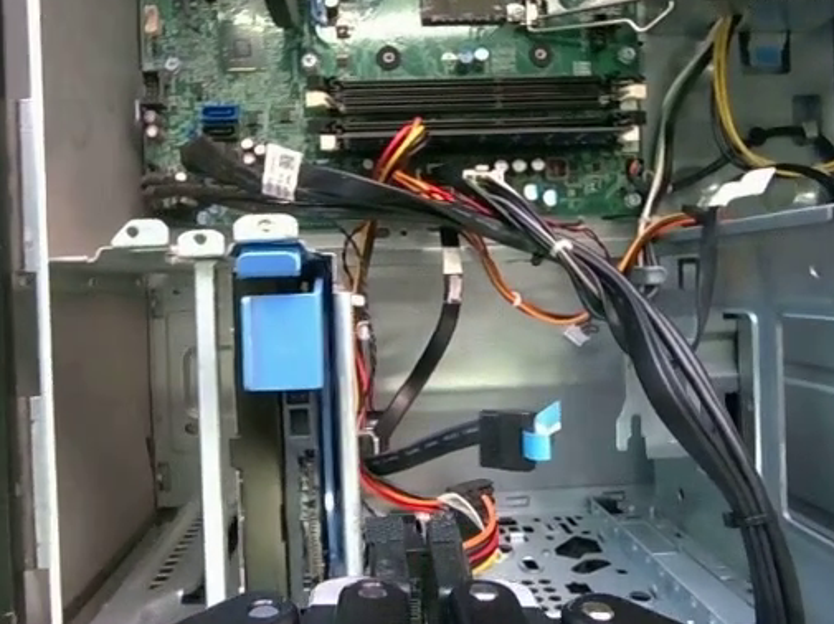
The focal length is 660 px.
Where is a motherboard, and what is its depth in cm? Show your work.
Location: (319, 15)
Opposite edges: (142, 50), (639, 50)
Apparent size = 639 - 142 = 497 px
Physical size ~ 24.3 cm
Distance = focal length * physical size / apparent size = 660 * 24.3 / 497 = 32.3 cm
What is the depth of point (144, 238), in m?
0.176
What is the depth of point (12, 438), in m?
0.162
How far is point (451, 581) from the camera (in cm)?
12.1
